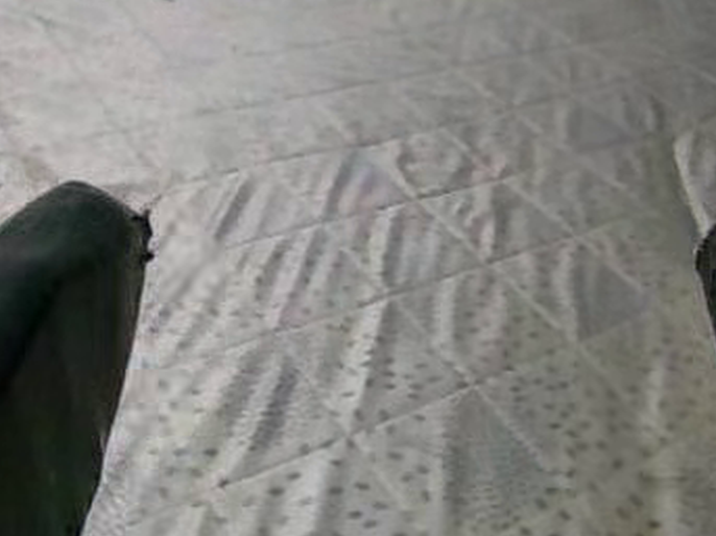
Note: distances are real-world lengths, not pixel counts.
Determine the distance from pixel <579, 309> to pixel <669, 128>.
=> 32.2 cm.
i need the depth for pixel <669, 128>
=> 88.5 cm.
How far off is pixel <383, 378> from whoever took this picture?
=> 59.1 cm.
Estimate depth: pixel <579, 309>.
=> 66.5 cm.
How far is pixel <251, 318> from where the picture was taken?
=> 61.8 cm.
